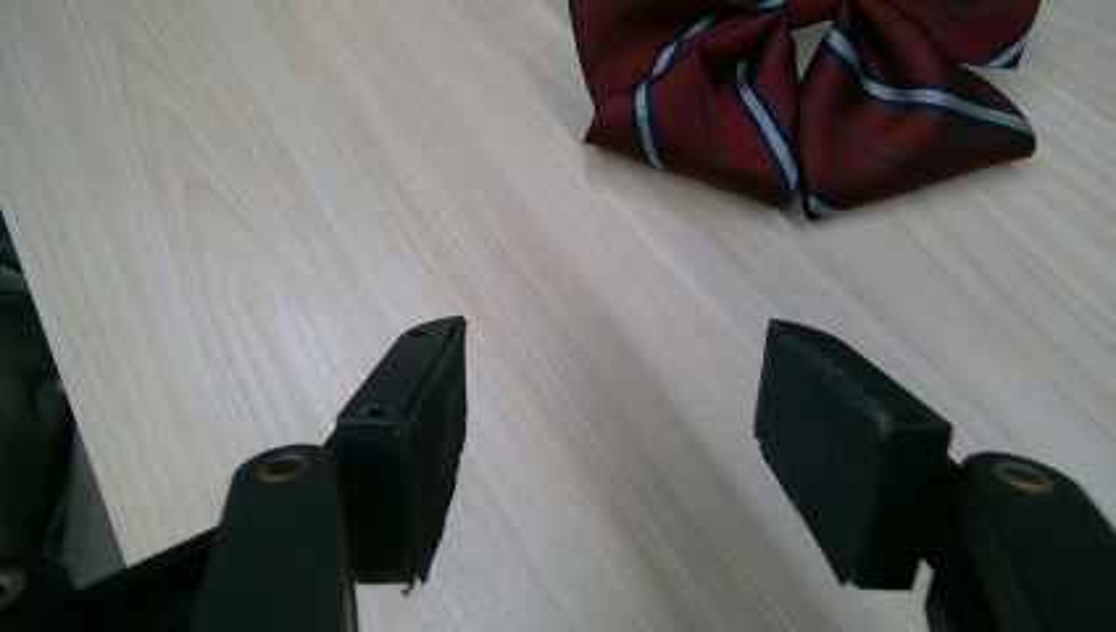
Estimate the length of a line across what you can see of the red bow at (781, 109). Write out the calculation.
Actual size ~ 11.7 cm
Endpoints: (596, 109), (1014, 109)
Size in the image = 1014 - 596 = 418 px
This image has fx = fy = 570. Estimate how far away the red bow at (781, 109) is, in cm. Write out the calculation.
Depth = focal length * actual size / size in the image = 570 * 11.7 / 418 = 16.0 cm
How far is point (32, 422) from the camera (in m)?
0.253
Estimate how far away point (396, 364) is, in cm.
8.4
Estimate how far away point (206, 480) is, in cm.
17.8
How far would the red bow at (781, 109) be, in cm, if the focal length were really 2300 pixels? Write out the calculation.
Depth = focal length * actual size / size in the image = 2300 * 11.7 / 418 = 64.4 cm
